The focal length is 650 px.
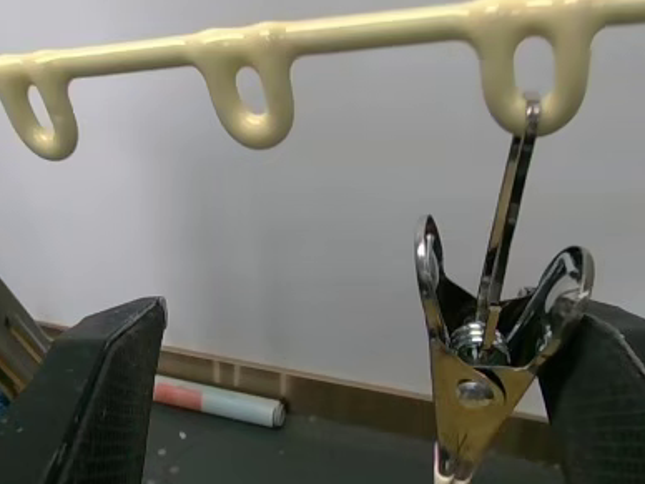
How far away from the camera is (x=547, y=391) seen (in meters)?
0.098

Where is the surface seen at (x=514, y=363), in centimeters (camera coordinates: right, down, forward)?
(2.8, 1.8, 9.6)

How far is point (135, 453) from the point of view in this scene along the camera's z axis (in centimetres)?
8.5

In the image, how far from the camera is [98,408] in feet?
0.237

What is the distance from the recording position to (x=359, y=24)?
86mm

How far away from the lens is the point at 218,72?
9.0 centimetres

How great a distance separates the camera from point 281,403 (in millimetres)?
1040

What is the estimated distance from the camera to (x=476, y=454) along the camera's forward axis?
0.103 metres

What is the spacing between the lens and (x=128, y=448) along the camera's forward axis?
8.2 cm

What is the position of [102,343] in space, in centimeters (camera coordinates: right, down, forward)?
(-2.8, 1.3, 8.1)

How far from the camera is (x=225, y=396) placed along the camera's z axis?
101.2 cm
